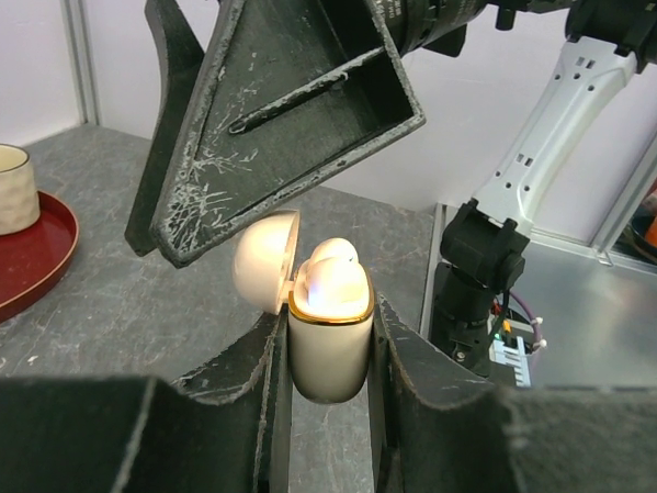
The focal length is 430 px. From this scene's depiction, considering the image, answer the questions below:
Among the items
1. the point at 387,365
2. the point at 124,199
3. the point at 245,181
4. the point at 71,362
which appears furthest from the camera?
the point at 124,199

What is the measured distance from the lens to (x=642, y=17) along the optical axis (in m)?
0.369

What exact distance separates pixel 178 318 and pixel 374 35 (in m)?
0.417

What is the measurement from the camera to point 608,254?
0.737 meters

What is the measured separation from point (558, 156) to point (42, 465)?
47.0 centimetres

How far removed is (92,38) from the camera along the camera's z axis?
80.6cm

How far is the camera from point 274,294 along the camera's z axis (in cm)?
11.5

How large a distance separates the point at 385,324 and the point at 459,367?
1.12 inches

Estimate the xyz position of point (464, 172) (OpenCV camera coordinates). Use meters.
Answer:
(0.241, -0.130, 0.754)

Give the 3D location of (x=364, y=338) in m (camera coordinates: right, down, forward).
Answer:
(0.009, 0.024, 0.111)

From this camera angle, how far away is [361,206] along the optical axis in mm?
747

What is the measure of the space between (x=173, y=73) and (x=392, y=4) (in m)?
0.101

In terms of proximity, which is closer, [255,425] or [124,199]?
[255,425]

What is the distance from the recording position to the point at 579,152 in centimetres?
68.9

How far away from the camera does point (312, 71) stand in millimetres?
123

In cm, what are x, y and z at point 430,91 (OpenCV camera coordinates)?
(16.7, -25.4, 70.0)

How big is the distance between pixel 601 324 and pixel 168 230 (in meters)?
0.641

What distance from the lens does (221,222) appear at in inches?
4.41

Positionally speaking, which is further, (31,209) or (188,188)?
(31,209)

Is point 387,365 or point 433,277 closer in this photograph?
point 387,365

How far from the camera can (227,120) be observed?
0.113 m

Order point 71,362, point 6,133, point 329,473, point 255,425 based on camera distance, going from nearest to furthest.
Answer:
point 255,425
point 329,473
point 71,362
point 6,133

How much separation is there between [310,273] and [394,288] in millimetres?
477
